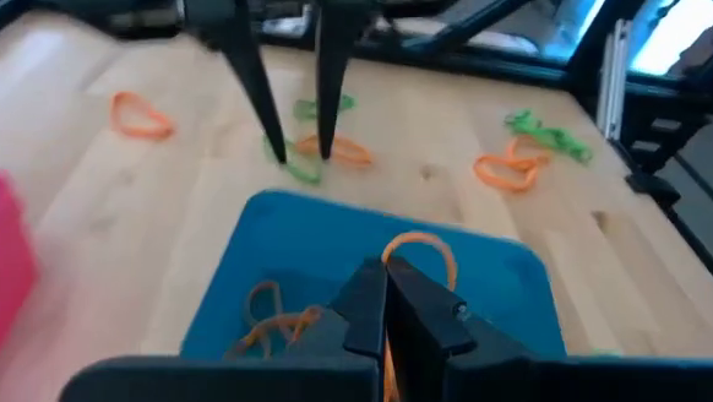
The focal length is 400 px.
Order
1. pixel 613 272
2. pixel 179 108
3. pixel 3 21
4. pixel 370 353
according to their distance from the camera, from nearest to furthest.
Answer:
pixel 370 353 < pixel 613 272 < pixel 179 108 < pixel 3 21

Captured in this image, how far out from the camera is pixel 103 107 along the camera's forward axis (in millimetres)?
372

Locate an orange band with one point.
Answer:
[415,250]

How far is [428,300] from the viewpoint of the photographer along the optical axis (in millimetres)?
77

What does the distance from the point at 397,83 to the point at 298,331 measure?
360mm

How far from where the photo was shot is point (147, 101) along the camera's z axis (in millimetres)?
390

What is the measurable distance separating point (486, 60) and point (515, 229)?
1.039ft

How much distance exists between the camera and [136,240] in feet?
0.909

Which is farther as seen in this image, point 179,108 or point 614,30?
point 614,30

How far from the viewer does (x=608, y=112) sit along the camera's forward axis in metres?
0.525

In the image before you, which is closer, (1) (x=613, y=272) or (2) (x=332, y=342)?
(2) (x=332, y=342)

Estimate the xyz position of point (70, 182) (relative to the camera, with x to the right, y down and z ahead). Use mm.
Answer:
(-223, -15, 303)

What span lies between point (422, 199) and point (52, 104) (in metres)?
0.353

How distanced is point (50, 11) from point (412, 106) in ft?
1.485

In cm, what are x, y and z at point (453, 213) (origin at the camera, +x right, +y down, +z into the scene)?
(8.7, 1.2, 35.9)

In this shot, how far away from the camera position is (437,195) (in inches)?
14.71

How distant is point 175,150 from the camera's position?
349 millimetres

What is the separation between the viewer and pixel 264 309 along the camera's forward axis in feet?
0.838
